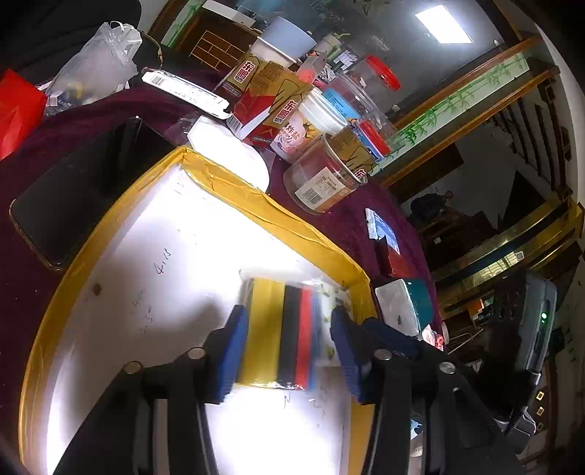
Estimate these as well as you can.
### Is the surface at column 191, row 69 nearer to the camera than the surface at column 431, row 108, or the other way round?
the surface at column 191, row 69

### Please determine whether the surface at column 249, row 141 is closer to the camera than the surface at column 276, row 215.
no

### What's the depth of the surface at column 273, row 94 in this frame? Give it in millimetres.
222 mm

